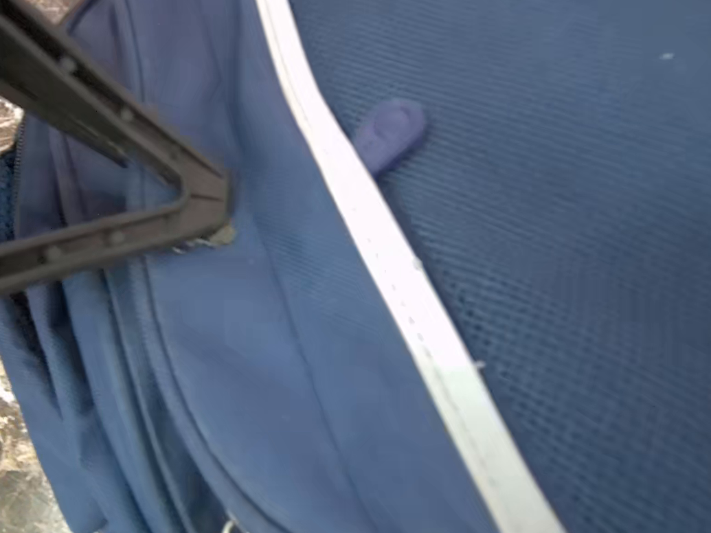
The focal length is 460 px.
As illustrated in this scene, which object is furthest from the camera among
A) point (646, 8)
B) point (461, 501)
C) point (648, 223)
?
point (646, 8)

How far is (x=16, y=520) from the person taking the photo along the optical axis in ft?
0.567

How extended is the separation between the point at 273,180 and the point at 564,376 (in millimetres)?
69

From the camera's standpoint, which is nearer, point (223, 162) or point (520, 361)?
point (520, 361)

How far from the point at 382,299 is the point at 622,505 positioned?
0.047 m

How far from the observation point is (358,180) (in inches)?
4.11

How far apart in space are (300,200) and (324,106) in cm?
2.4

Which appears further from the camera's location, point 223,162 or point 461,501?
point 223,162

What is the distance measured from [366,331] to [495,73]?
66 mm

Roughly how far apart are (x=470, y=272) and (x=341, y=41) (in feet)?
0.225

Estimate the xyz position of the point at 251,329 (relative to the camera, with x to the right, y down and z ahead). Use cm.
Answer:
(-2.3, 1.3, 9.6)

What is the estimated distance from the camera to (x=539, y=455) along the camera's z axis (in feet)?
0.277

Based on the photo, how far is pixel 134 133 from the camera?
98 mm

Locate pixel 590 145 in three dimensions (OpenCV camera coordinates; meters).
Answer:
(0.045, -0.022, 0.110)

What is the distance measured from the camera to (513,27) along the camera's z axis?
0.411ft

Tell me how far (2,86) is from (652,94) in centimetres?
14.1

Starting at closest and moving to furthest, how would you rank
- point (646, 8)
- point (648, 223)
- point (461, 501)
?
point (461, 501), point (648, 223), point (646, 8)

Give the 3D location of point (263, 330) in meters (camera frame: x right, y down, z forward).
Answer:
(-0.020, 0.013, 0.096)

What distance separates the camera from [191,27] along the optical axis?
0.451 ft

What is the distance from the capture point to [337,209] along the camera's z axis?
103 mm

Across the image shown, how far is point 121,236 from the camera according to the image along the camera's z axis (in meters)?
0.094

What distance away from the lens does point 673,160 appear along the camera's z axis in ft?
0.355

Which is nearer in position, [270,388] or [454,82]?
[270,388]
